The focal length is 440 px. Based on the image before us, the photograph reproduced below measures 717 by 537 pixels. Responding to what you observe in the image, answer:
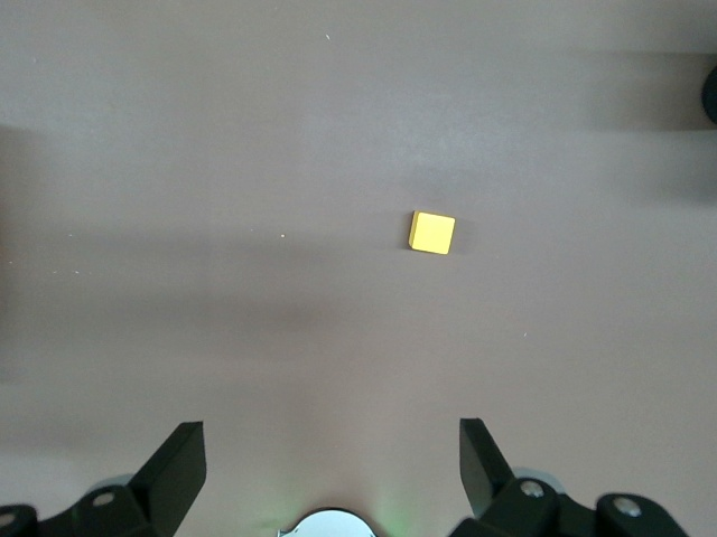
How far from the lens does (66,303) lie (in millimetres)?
653

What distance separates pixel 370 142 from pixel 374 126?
0.072ft

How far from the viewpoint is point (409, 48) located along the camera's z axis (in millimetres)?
576

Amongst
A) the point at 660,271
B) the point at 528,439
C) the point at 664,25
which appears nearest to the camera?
the point at 664,25

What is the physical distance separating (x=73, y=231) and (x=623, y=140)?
0.796 meters

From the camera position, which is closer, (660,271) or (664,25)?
(664,25)

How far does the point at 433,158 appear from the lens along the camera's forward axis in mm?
605

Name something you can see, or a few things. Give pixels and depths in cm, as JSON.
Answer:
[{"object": "block", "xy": [431, 234], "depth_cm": 58.3}]

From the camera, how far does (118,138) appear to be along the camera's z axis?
0.602 metres

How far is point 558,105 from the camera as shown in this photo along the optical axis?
1.931 ft

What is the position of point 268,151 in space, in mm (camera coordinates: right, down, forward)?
(-130, -166, 605)

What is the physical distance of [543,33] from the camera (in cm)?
57.0

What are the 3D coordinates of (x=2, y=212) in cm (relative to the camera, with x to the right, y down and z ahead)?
(-52.2, -8.5, 62.5)

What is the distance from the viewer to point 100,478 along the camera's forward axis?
0.713 meters

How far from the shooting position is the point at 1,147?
1.988 ft

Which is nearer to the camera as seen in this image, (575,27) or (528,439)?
(575,27)

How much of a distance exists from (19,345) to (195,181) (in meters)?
0.386

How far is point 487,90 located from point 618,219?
0.265m
